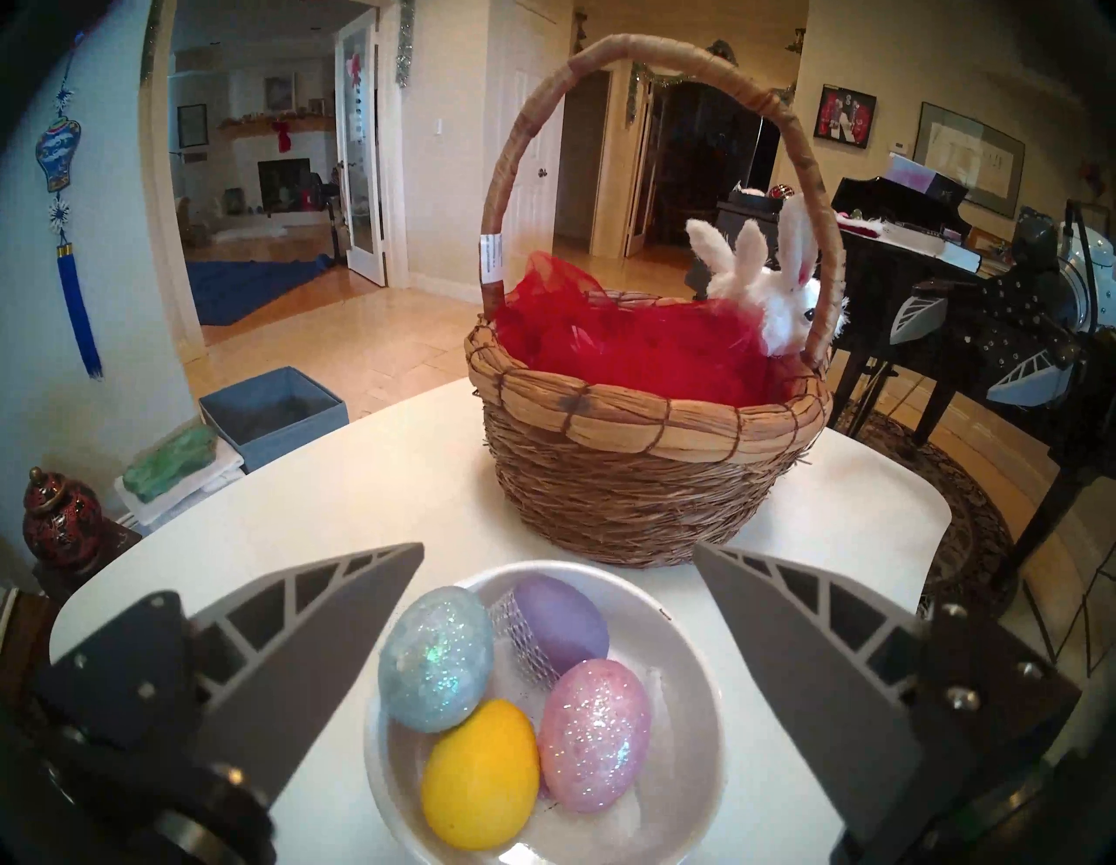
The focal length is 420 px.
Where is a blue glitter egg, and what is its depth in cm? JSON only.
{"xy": [436, 659], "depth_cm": 13.7}
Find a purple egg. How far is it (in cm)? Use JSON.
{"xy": [563, 620], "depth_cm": 18.2}
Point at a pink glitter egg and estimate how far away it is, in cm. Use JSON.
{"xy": [594, 734], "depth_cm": 14.0}
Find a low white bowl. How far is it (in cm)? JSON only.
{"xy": [664, 815], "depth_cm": 14.4}
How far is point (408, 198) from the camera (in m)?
2.94
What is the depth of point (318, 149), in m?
3.85
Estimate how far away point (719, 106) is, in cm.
380.3
